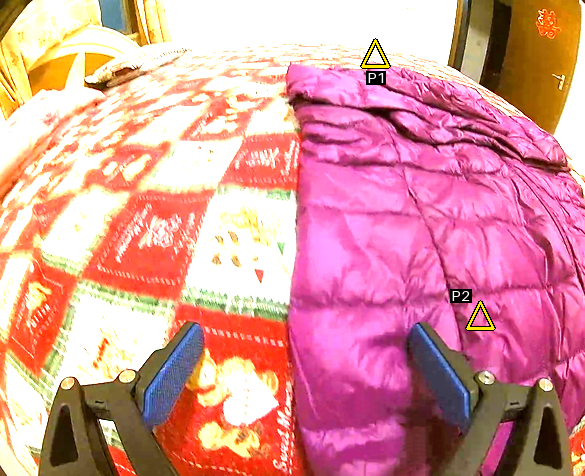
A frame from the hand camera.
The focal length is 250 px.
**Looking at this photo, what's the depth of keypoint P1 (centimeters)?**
85.8 centimeters

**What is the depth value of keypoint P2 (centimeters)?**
10.2 centimeters

